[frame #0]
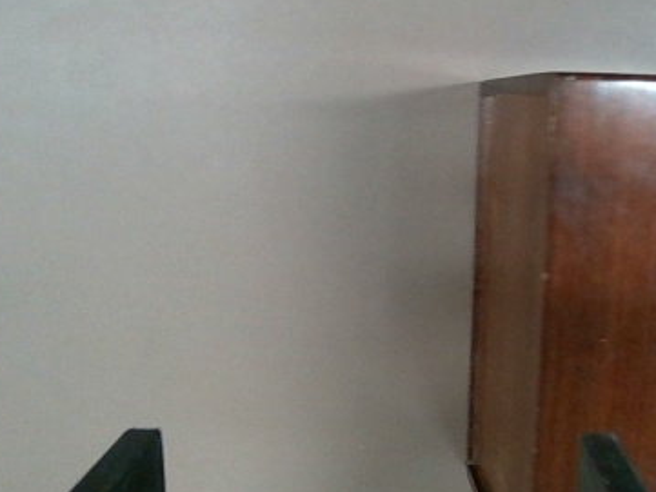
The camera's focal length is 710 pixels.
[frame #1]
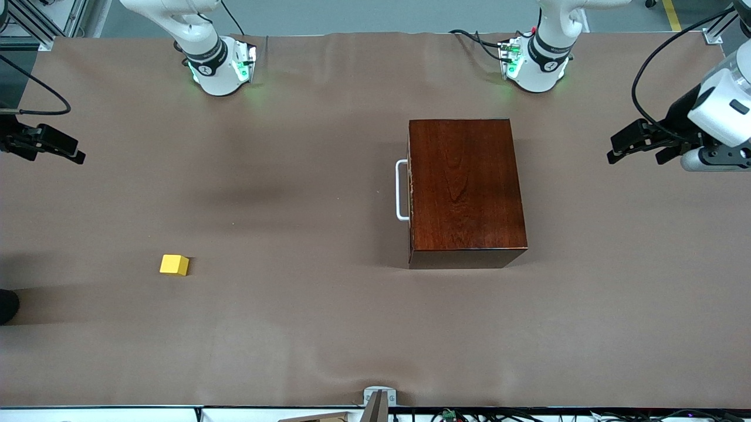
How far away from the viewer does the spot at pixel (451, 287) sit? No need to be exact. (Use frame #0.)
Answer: 607 mm
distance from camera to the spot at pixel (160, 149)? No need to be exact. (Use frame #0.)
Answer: 590 mm
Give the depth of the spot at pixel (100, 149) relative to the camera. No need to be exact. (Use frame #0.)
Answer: 591 mm
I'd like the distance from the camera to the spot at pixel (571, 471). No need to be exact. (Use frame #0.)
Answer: 411 mm
